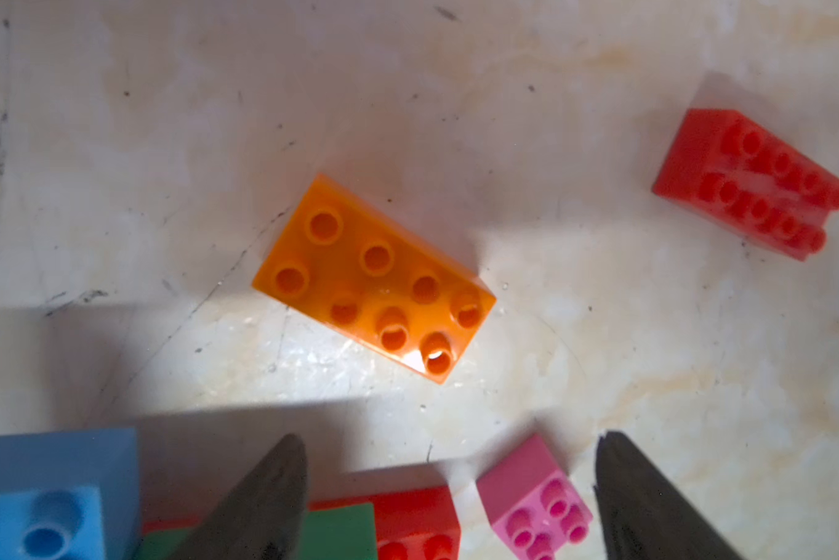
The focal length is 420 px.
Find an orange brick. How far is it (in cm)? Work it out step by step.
Pixel: (347, 268)
Edge pixels: (284, 228), (468, 343)
Apparent span = √((468 - 284)² + (343 - 228)²) = 217 px
True span ≈ 6.2 cm
Depth = focal length × true span / apparent span = 420 × 6.2 / 217 = 12.0 cm
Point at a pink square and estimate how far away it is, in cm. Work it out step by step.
Pixel: (540, 517)
Edge pixels: (496, 532), (570, 482)
Apparent span = √((570 - 496)² + (532 - 482)²) = 89 px
True span ≈ 3.2 cm
Depth = focal length × true span / apparent span = 420 × 3.2 / 89 = 15.1 cm
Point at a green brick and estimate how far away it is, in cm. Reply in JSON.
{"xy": [339, 540], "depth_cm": 12.3}
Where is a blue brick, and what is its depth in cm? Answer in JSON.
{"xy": [31, 517], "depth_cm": 9.0}
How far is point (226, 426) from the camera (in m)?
0.134
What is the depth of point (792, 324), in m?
0.190
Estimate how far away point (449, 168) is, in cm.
13.3
